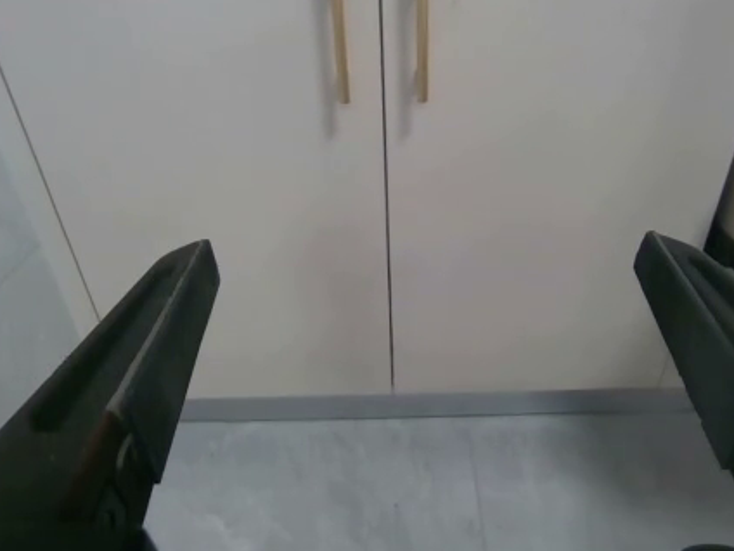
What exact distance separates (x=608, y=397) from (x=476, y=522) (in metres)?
0.317

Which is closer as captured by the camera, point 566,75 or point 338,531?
point 566,75

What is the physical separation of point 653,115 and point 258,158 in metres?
0.453

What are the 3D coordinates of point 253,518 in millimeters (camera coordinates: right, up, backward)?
(-169, -365, -843)

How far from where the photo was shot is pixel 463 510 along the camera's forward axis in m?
0.841

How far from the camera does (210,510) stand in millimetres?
854

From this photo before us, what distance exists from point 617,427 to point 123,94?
0.878m

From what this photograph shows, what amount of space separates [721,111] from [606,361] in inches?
15.34

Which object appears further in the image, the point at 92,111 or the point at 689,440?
the point at 689,440

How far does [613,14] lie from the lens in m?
0.567

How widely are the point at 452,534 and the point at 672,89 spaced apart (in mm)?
656

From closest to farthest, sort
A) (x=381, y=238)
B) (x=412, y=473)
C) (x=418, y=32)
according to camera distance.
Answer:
(x=418, y=32), (x=381, y=238), (x=412, y=473)

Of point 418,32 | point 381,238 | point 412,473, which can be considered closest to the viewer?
point 418,32

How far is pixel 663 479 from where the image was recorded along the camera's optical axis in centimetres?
86.1

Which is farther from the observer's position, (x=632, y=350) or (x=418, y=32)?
(x=632, y=350)

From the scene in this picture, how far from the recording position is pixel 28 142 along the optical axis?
63.9 cm

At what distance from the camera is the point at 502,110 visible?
0.624 meters

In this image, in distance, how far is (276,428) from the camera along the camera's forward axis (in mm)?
956

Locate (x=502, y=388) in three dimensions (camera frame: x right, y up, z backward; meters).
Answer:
(0.215, -0.180, -0.883)

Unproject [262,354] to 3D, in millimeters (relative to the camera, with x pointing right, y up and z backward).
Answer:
(-153, -117, -832)

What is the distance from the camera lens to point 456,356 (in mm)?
840

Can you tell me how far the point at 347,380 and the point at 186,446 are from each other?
302mm

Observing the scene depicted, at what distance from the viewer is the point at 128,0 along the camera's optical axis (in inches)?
22.04
